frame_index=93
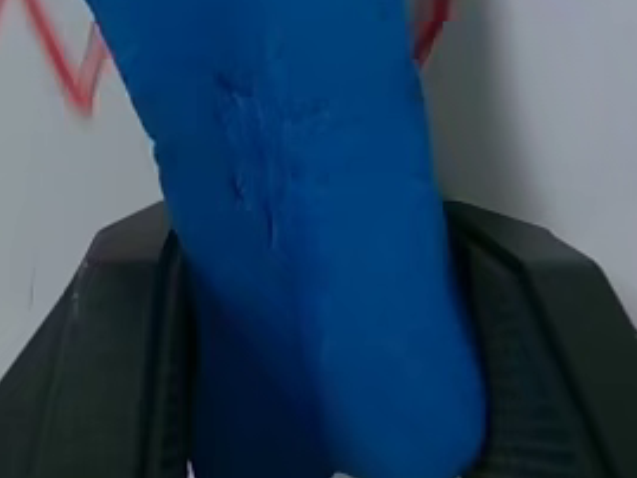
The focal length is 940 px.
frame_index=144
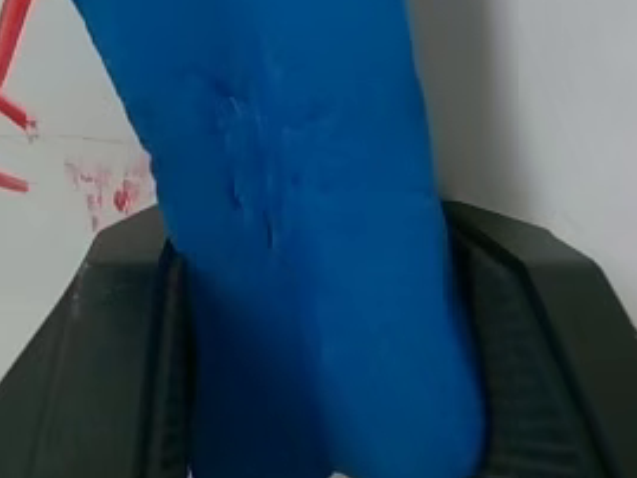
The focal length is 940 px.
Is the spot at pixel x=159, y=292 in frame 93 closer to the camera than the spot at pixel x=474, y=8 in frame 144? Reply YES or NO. YES
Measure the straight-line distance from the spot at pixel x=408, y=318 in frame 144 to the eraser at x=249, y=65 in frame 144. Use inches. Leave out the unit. 1.0
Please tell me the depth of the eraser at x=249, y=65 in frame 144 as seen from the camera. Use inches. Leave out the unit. 3.2
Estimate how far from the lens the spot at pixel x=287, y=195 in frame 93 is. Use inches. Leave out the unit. 3.2
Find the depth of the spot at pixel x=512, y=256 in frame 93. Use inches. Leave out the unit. 3.3
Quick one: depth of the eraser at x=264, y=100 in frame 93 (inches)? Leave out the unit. 3.1
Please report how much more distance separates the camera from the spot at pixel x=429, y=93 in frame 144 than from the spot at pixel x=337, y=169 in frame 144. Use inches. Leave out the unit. 1.0
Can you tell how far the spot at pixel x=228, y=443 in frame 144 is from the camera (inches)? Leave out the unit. 3.5
